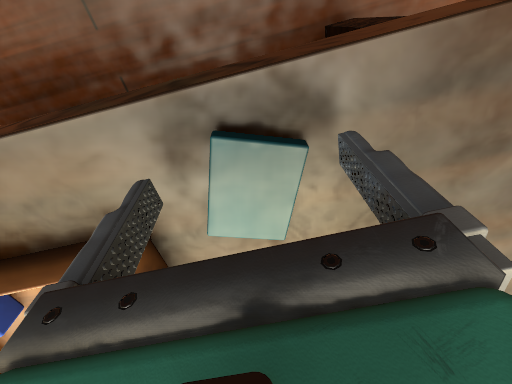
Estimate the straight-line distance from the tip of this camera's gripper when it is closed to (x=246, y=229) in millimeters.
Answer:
59

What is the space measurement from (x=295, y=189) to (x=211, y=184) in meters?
0.06

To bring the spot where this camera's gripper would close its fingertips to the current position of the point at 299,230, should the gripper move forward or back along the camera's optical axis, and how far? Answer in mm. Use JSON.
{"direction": "forward", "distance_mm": 62}

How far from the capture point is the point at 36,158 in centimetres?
16.7

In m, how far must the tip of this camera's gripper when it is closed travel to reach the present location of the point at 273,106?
0.04

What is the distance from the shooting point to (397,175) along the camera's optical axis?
3.87 inches

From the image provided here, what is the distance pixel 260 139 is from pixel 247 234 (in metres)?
0.08

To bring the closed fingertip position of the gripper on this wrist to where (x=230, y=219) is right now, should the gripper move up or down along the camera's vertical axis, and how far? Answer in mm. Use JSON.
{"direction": "down", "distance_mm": 33}

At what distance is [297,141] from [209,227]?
0.294ft

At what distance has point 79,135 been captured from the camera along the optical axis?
160 mm

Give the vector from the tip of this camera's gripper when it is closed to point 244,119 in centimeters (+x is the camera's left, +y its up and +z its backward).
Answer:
(0.1, 3.3, -0.8)

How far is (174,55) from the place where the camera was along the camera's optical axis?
0.80 meters

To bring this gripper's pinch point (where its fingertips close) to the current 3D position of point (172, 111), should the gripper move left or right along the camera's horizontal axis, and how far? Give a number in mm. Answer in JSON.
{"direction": "left", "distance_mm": 44}

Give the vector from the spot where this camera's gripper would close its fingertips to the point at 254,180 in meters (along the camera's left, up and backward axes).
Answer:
(-0.006, -0.005, -0.019)

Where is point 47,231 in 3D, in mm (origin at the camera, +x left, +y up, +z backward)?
(164, -31, -201)

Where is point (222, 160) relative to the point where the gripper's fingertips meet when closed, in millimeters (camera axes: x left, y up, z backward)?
(15, 7, -9)

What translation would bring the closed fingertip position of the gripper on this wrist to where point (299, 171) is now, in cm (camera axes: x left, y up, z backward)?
(-3.5, 0.1, -1.6)

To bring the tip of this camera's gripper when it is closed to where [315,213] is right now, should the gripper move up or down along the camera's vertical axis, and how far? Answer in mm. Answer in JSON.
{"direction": "down", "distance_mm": 30}

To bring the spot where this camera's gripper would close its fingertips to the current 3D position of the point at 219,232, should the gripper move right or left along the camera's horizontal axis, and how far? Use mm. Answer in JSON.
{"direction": "left", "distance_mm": 21}

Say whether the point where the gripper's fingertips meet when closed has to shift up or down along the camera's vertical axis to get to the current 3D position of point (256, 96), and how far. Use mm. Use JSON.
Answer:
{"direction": "up", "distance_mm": 44}
